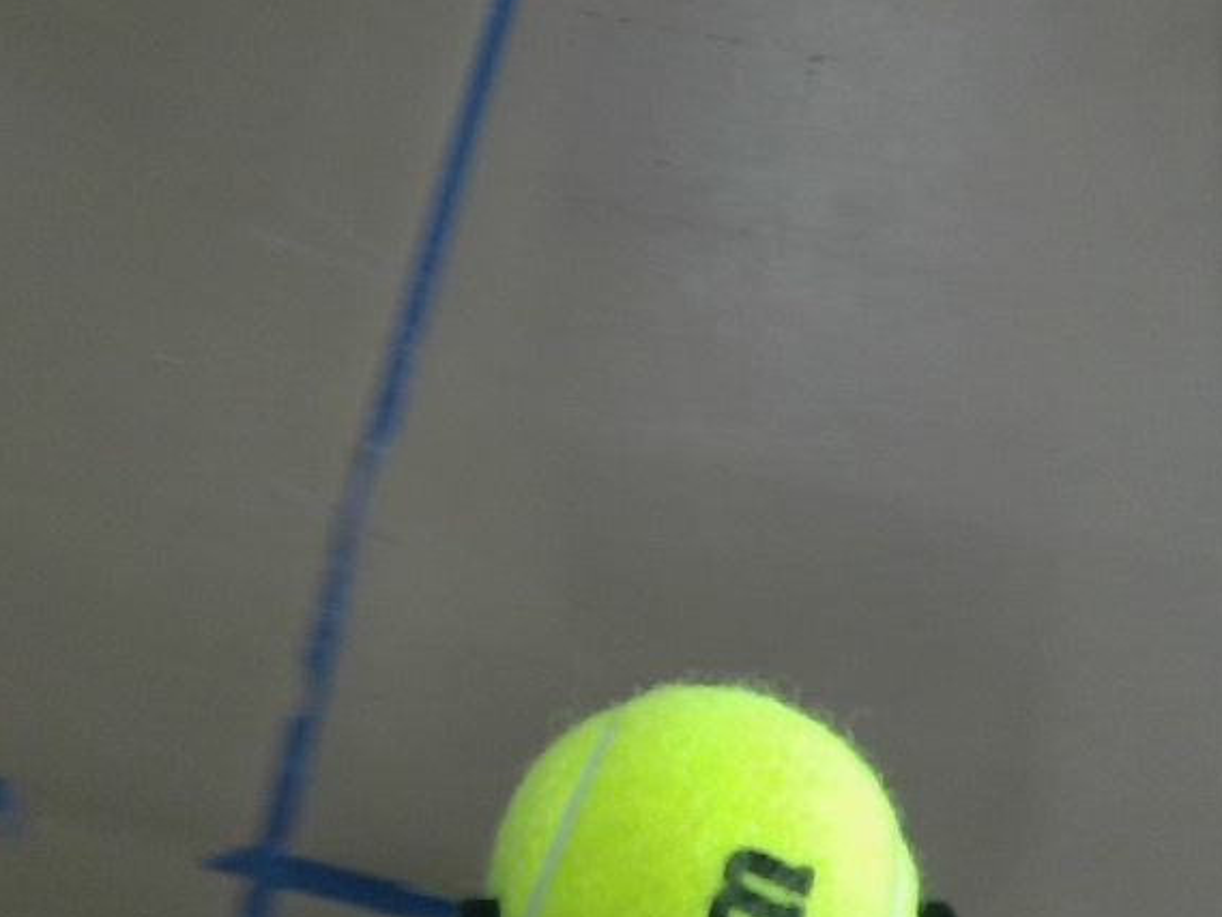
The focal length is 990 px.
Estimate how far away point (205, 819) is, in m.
0.316
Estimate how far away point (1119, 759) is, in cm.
31.2
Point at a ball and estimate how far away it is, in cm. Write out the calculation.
Location: (703, 804)
Endpoints: (510, 806), (892, 806)
Span in pixels = 892 - 510 = 382 px
Actual span ≈ 5.6 cm
Distance from the camera = focal length * actual span / span in pixels = 990 * 5.6 / 382 = 14.5 cm
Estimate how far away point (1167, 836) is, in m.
0.305
